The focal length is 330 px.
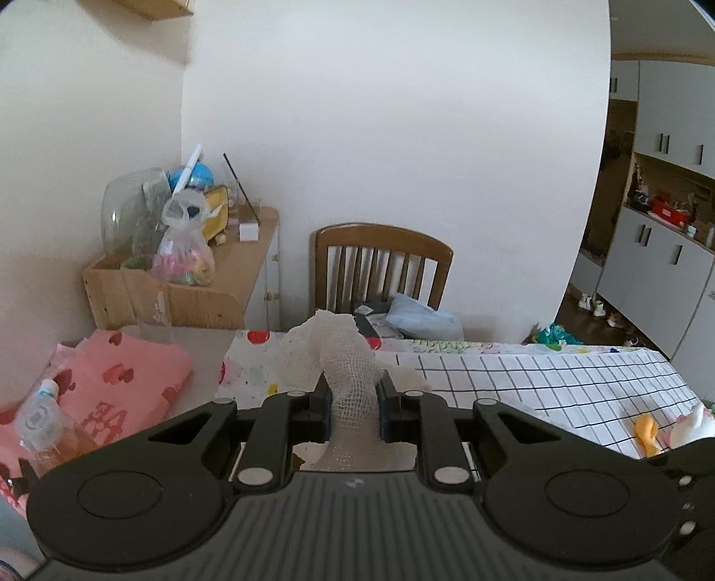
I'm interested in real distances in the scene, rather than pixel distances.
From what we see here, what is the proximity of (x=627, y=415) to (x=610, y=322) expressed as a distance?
2417mm

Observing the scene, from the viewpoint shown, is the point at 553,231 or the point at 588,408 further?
the point at 553,231

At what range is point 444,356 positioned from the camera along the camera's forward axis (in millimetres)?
562

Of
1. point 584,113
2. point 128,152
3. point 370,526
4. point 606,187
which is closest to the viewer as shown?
point 370,526

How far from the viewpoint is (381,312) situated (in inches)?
43.06

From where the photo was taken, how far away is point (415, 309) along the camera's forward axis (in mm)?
1083

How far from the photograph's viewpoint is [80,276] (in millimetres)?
508

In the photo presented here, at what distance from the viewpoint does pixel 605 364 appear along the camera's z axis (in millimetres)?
566

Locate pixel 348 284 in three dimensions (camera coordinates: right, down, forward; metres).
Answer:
(-0.023, -0.050, 1.215)

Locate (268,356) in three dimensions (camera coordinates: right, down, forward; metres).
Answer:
(-0.138, 0.093, 0.522)

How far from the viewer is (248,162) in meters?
1.018

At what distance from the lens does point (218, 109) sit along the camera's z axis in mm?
914

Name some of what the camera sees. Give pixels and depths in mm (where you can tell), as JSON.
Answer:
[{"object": "white open-mesh cloth", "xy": [346, 358]}, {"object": "black grid", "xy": [536, 380], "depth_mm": 519}, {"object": "brown wooden chair", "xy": [380, 263], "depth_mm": 1173}]

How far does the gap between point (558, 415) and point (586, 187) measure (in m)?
1.182

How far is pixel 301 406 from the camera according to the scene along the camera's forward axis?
10.5cm

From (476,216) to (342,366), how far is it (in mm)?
1189

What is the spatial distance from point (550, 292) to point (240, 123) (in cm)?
146.9

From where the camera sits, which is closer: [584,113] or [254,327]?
[254,327]
